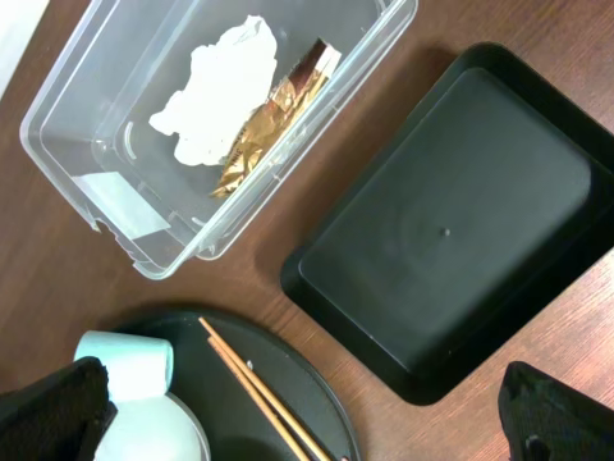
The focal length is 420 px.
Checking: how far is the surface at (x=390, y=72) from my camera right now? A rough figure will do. 376 millimeters.
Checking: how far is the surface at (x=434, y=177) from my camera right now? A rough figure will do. 381 millimeters.
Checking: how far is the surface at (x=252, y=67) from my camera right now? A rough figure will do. 352 millimeters.
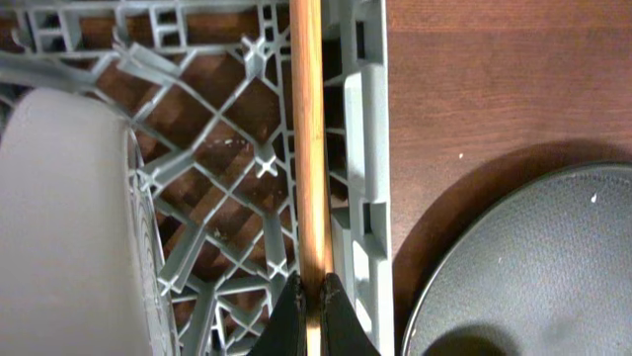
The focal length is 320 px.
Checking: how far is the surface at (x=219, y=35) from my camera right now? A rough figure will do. 217 millimeters.
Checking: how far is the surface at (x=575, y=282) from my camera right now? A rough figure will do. 322 millimeters.
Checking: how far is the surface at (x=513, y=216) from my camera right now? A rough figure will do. 292 millimeters.
